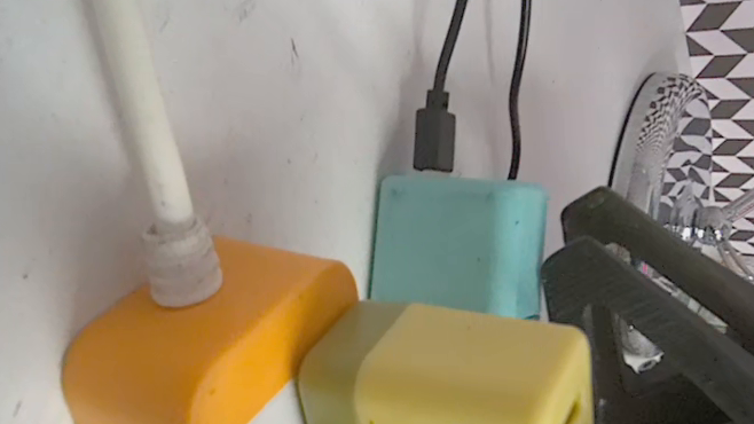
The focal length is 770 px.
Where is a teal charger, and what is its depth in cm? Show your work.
Location: (453, 229)
Edge pixels: (375, 234), (541, 251)
Apparent size = √((541 - 375)² + (251 - 234)²) = 167 px
True size ≈ 4.4 cm
Distance from the camera = focal length · true size / apparent size = 770 · 4.4 / 167 = 20.3 cm
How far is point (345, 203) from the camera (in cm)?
20.9
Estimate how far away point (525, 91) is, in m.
0.295
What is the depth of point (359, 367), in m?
0.136
